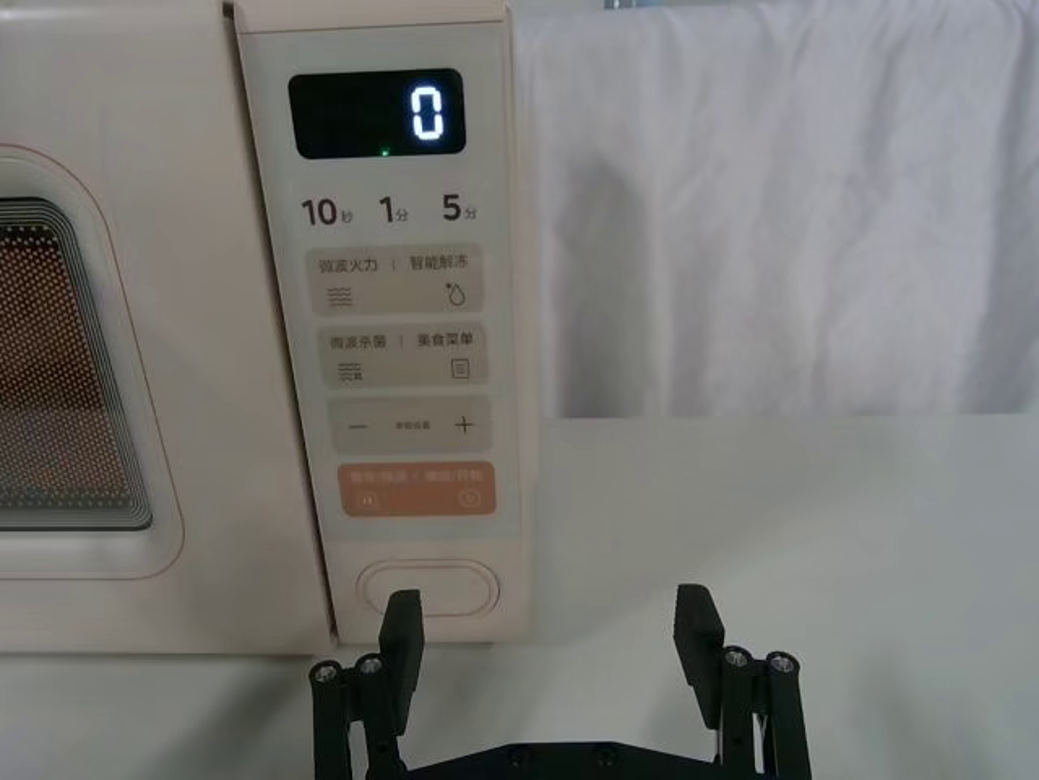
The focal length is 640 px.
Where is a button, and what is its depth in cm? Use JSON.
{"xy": [460, 589], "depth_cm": 25.8}
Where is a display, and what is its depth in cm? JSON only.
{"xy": [387, 112], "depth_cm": 19.1}
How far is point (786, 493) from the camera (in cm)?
39.5
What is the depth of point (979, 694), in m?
0.255
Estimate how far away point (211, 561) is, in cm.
25.5
